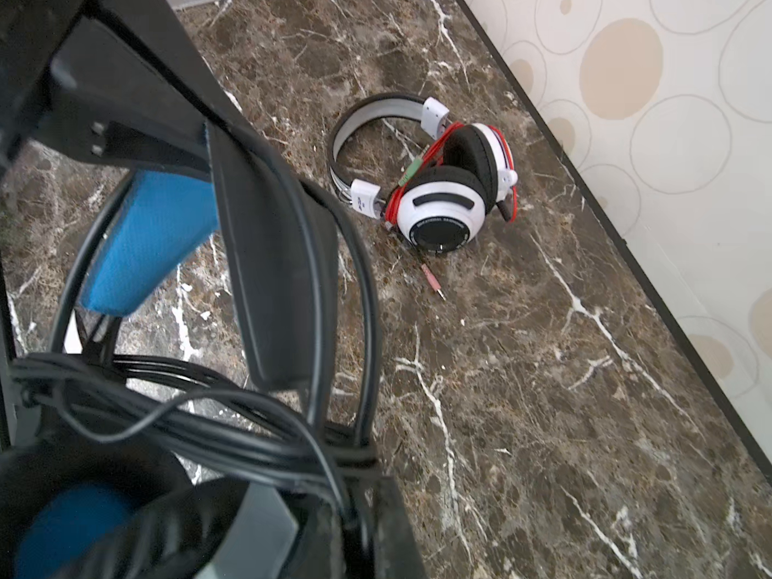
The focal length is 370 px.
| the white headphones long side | 24.6 centimeters |
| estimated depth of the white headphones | 37.9 centimeters |
